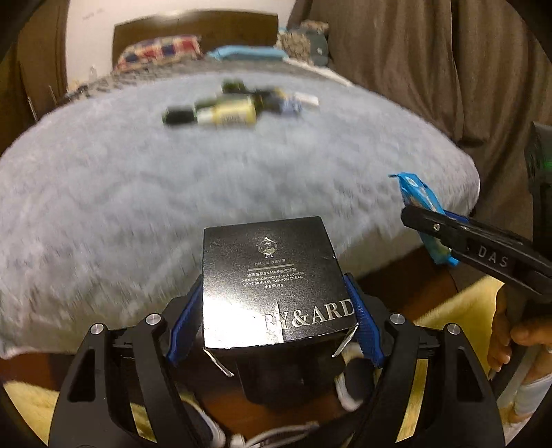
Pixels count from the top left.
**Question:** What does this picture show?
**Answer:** A gripper holds a printed box beside a bed with a grey patterned cover and a few small items on it, while a hand at the right holds another gripper with a blue wrapped item.

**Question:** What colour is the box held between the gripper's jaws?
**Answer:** The box is black.

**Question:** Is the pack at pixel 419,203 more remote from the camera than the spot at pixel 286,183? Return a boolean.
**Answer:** False

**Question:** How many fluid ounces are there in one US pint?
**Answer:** There are 16 US fluid ounces in one US pint.

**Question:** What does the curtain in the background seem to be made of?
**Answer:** It seems to be made of fabric.

